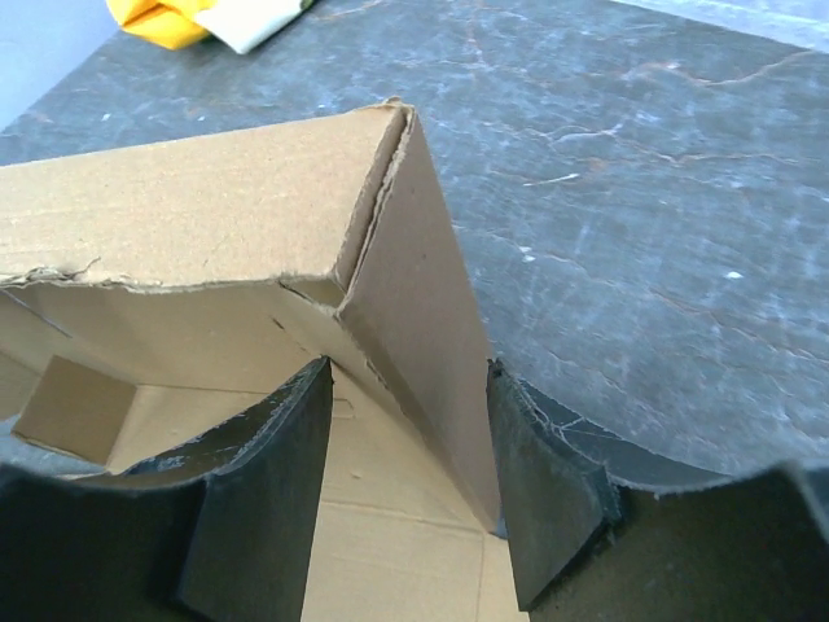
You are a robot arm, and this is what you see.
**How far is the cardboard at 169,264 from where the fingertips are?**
about 0.070 metres

